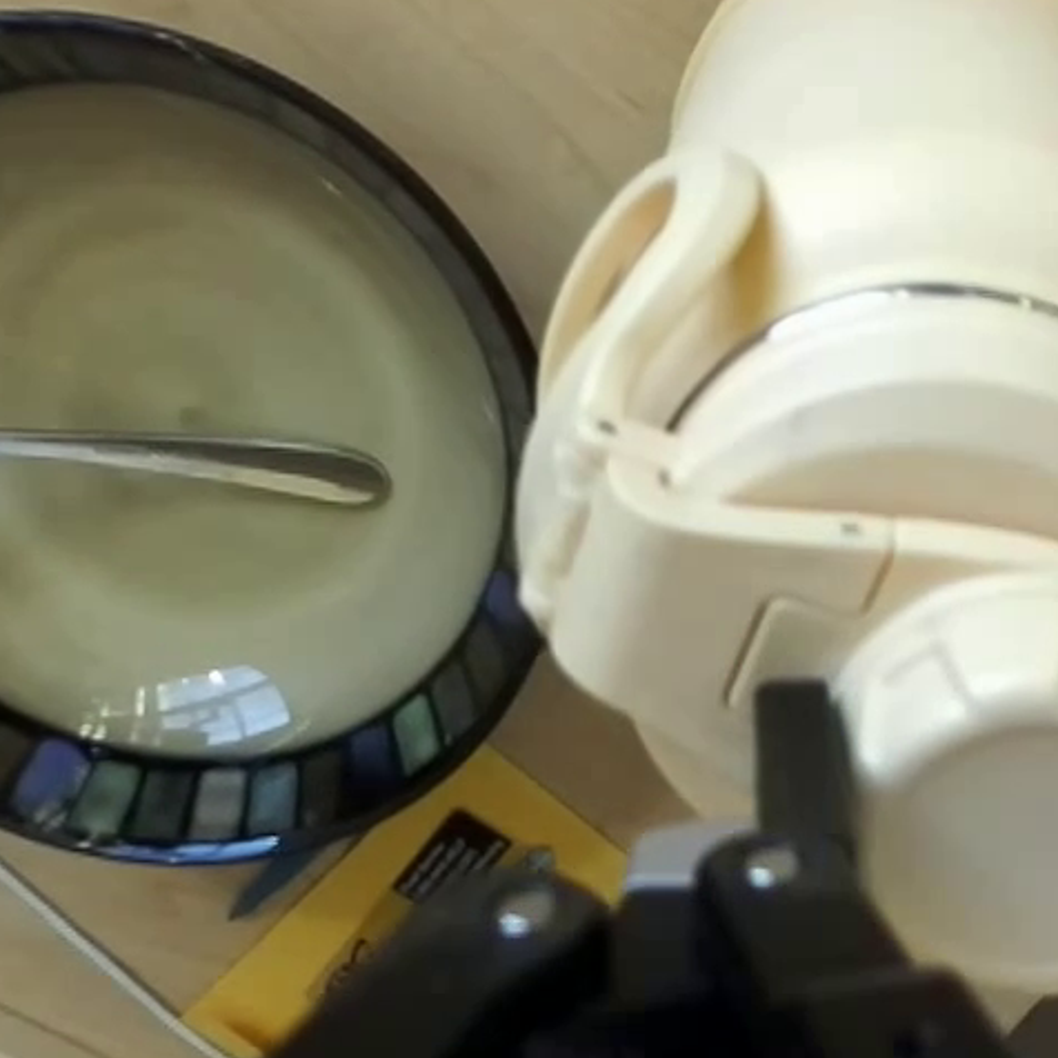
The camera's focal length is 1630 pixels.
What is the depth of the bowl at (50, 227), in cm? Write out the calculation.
Real size ≈ 19.7 cm
Edge pixels: (90, 17), (110, 857)
Apparent size = √((110 − 90)² + (857 − 17)²) = 840 px
Distance = focal length × real size ÷ apparent size = 1630 × 19.7 ÷ 840 = 38.2 cm
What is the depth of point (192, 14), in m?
0.38
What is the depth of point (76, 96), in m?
0.36
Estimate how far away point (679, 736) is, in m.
0.18
